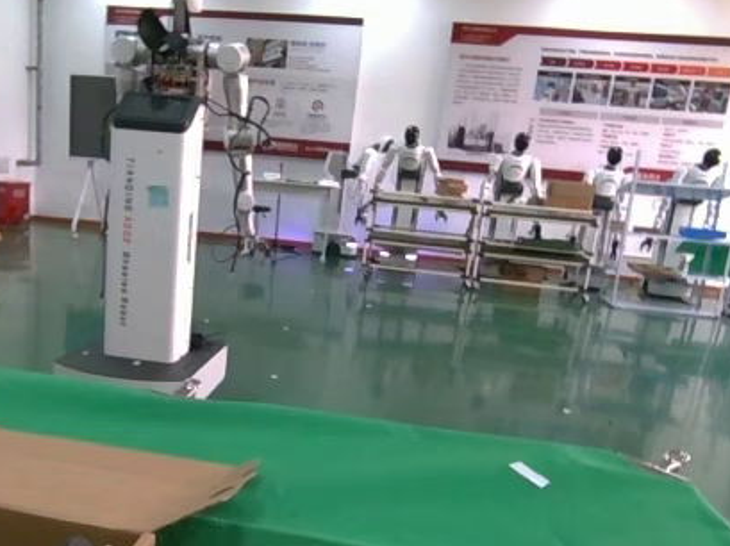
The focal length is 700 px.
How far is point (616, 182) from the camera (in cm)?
562.8
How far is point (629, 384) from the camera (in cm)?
376.1
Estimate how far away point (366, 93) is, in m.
6.301
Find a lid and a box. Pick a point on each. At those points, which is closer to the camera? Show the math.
Lid: pixel (100, 486), depth: about 55.3 cm
Box: pixel (564, 195), depth: about 574.7 cm
Depths: 55.3 < 574.7
Closer: lid
